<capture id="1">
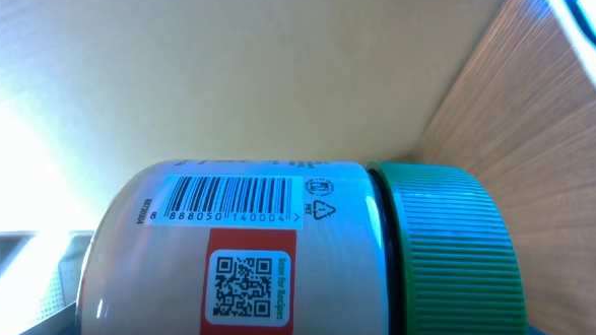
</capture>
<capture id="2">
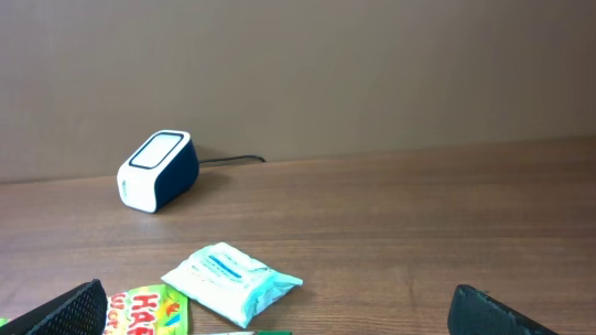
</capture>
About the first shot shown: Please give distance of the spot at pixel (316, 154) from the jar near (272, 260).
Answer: Approx. 498 millimeters
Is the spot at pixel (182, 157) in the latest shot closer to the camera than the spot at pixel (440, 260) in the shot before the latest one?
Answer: No
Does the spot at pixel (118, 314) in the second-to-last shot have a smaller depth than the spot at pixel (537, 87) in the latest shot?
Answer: Yes
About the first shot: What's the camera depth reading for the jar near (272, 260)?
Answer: Approx. 62 millimeters
